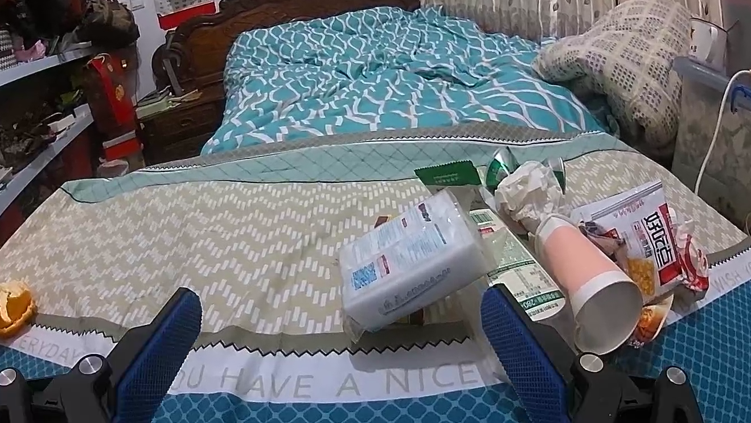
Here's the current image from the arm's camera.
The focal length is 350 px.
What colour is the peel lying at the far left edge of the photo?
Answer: Orange.
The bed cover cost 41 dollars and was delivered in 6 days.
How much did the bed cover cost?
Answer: The bed cover cost 41 dollars.
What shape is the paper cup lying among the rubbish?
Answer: It is a tapered cylinder with a round open rim.
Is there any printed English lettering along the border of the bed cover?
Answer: Yes, there is.
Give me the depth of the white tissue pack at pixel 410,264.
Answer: Measured from the camera, the white tissue pack at pixel 410,264 is 207 millimetres away.
